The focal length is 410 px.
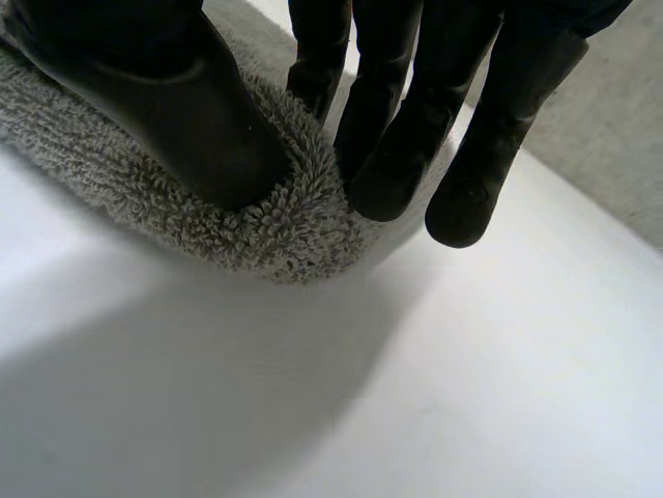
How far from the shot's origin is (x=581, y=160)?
1.846ft

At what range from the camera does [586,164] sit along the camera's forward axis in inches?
22.09

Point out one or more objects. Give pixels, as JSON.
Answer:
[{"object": "towel", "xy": [263, 222]}]

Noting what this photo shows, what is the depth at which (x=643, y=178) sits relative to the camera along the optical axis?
1.741 ft

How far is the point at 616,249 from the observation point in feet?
1.617

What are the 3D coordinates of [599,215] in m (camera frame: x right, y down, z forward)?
(0.363, -0.041, 0.542)

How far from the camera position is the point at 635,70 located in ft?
1.653

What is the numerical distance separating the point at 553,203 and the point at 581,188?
0.103 meters

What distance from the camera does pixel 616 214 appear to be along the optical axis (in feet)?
1.833

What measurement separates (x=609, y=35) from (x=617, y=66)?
0.040 metres

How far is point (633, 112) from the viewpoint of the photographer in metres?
0.517

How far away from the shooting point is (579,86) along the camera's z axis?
540mm

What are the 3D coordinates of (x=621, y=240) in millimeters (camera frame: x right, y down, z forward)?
(375, -7, 518)
